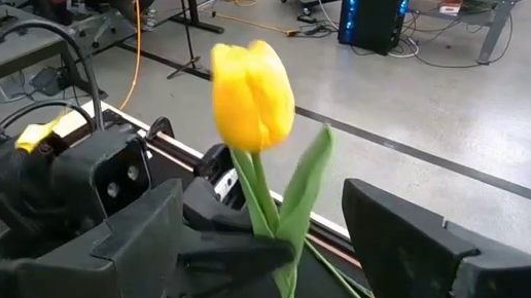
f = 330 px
What is the up/down distance the TCP must travel in the tool frame to align with the yellow tulip located at column 258, row 123?
up 9 millimeters

What's the approach distance from the fingertips to the yellow tulip located at column 258, row 123?
42 millimeters

Where does the yellow tulip located at column 258, row 123 sit laterally compared with the fingertips?
left 2 millimeters

